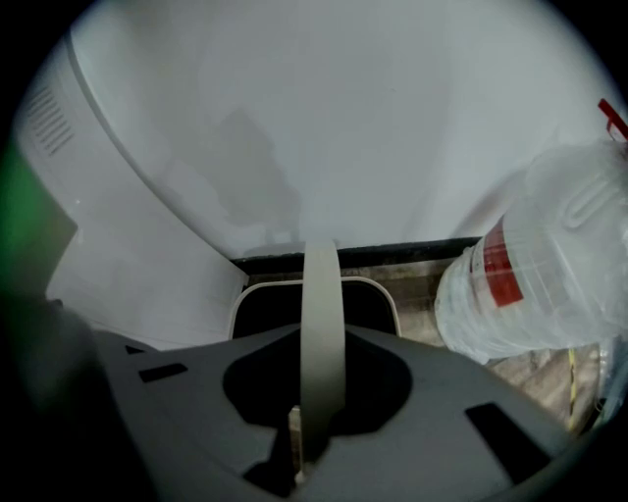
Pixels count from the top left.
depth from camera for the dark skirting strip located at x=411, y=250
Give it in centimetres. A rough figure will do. approximately 34 centimetres
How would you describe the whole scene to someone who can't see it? A grey device with black openings and a pale upright strip fills the lower part of the view, with a dark, pale-rimmed shape just beyond it. To the right is a translucent, plastic-looking container with a red patch, and on the left is a white object with slotted vents beside a green area. Behind them is a plain white surface with a dark strip along its bottom edge, above a brownish floor.
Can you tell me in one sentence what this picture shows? It is a round, dark-edged camera view past a grey gripper-like part, with a clear plastic-looking container on the right and a pale wall behind.
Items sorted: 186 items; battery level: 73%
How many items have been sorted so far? 186 items have been sorted so far.
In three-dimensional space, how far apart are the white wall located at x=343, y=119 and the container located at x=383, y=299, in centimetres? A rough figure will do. approximately 23 centimetres
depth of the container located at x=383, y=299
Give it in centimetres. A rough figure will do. approximately 19 centimetres
